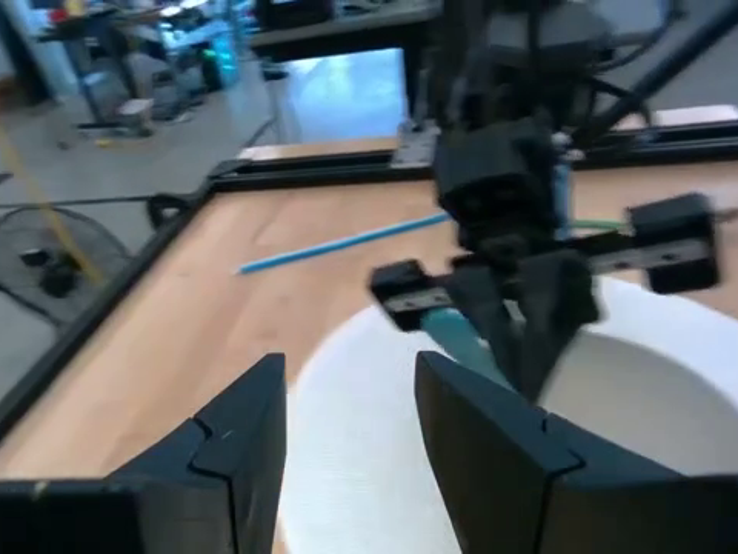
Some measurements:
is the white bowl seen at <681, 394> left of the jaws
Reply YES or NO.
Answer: NO.
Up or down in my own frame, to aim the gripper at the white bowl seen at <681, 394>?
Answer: Down.
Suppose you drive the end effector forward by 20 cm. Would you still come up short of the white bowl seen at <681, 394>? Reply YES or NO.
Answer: NO.
